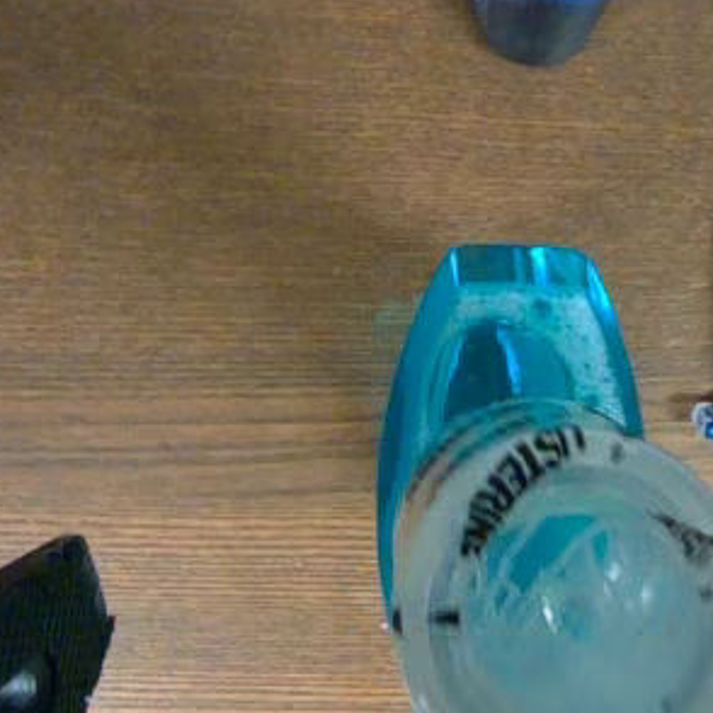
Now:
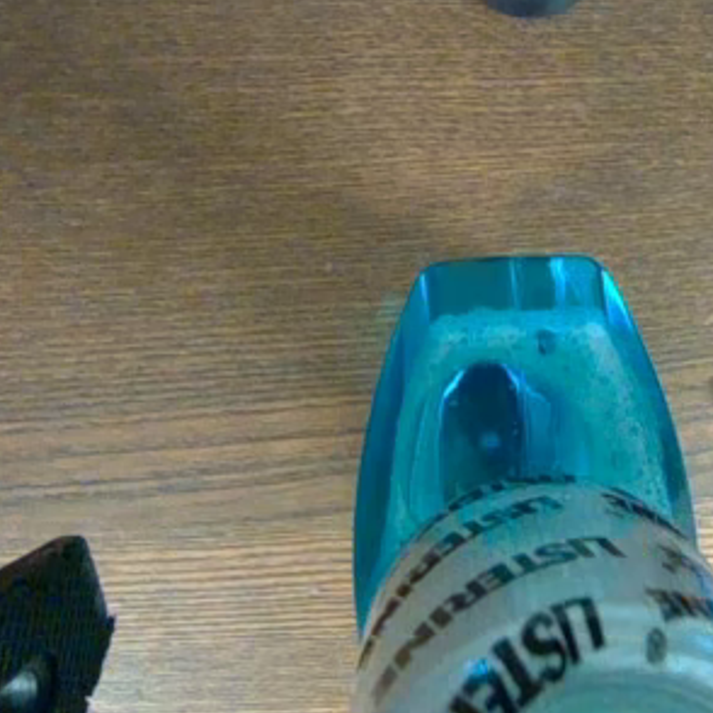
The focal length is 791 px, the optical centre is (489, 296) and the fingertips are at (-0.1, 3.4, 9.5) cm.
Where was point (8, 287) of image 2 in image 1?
[43, 266]
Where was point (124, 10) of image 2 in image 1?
[174, 30]
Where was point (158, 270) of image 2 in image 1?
[182, 261]
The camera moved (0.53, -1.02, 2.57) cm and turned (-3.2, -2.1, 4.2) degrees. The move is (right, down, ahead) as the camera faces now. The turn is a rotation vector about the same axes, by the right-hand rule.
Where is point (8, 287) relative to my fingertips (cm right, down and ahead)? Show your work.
In image 1: (43, 266)
Lens distortion: small
With the camera's turn undone = (43, 266) rotated by (3.2, 2.1, -4.2) degrees = (77, 254)
Shift in x = 77 − 8 = 69 px
Pixels from centre = 77 − 489 = -412 px
Depth = (focal length × move right − pixels from centre × move ahead) / shift = (791 × 0.53 − (-412) × 2.57) / 69 = (419.23 − (-1058.84)) / 69 = 1478.07 / 69 = 21.4 cm
Right of the camera ≈ -13.2 cm
Down from the camera ≈ -0.2 cm
From the fingertips = (right, down, depth) − fingertips = (-13.2, -0.2, 21.4) − (-0.1, 3.4, 9.5) = (-13.1, -3.6, 11.9) cm
Between the fingers? no
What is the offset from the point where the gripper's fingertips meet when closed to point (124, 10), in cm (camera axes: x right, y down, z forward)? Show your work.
In image 1: (174, 30)
Lens distortion: small
With the camera's turn undone = (174, 30) rotated by (3.2, 2.1, -4.2) degrees = (181, 7)
Shift in x = 181 − 124 = 57 px
Pixels from centre = 181 − 489 = -308 px
Depth = (focal length × move right − pixels from centre × move ahead) / shift = (791 × 0.53 − (-308) × 2.57) / 57 = (419.23 − (-791.56)) / 57 = 1210.79 / 57 = 21.2 cm
Right of the camera = (x − centre x) × depth / focal length = (124 − 489) × 21.2 / 791 = -9.8 cm
Down from the camera = (y − centre y) × depth / focal length = (10 − 296) × 21.2 / 791 = -7.7 cm
From the fingertips = (right, down, depth) − fingertips = (-9.8, -7.7, 21.2) − (-0.1, 3.4, 9.5) = (-9.7, -11.1, 11.7) cm
Between the fingers? no
